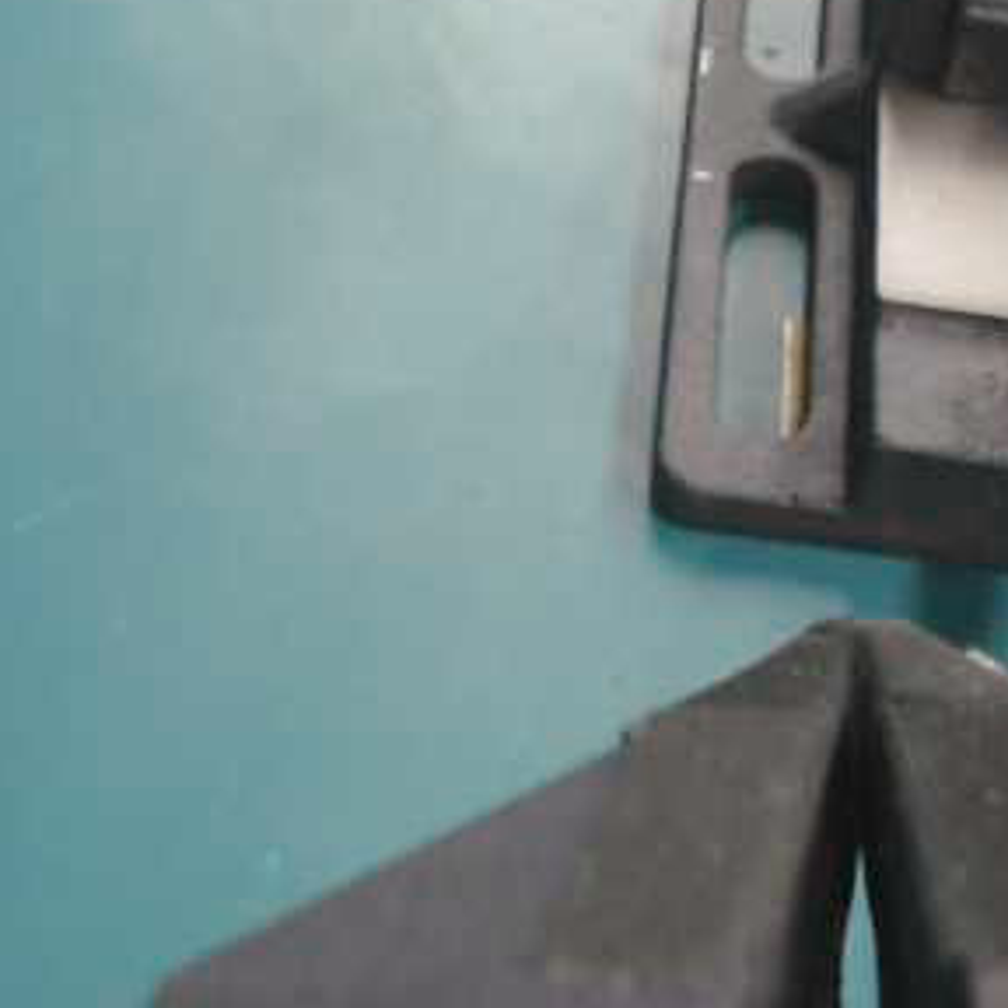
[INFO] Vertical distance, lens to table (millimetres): 288
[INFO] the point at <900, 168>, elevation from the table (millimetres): 29
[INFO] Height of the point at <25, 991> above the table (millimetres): 0
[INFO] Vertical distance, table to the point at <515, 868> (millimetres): 217
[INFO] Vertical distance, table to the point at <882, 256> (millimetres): 29
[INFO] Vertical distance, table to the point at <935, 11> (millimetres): 46
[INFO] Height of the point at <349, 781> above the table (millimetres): 0
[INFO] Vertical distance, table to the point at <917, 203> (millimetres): 29
